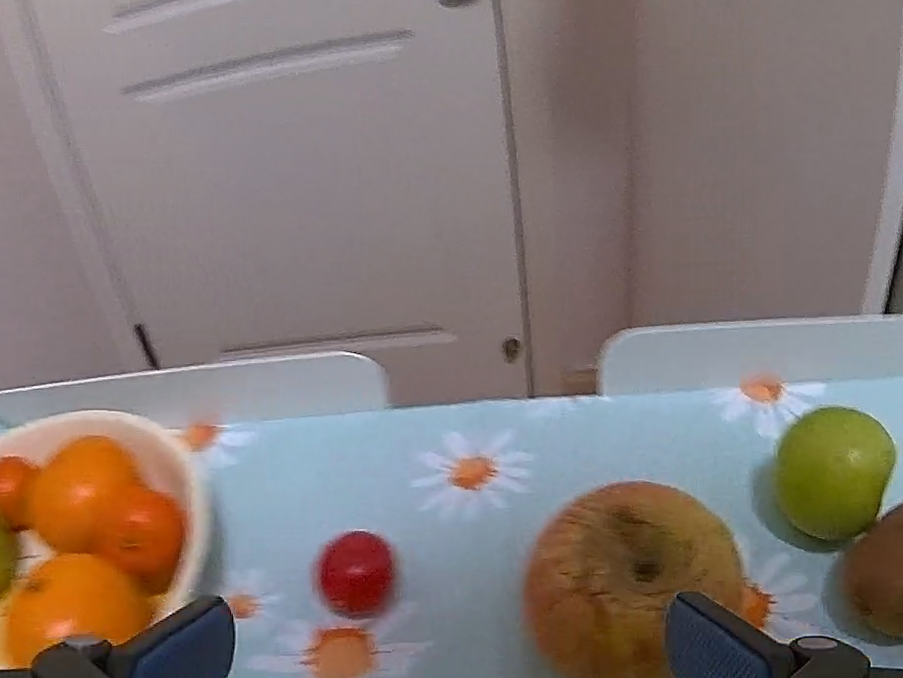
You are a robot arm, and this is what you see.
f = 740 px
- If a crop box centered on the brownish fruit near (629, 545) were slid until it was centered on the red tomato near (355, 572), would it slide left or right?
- left
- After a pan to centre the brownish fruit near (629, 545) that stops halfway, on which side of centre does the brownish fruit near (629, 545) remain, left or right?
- right
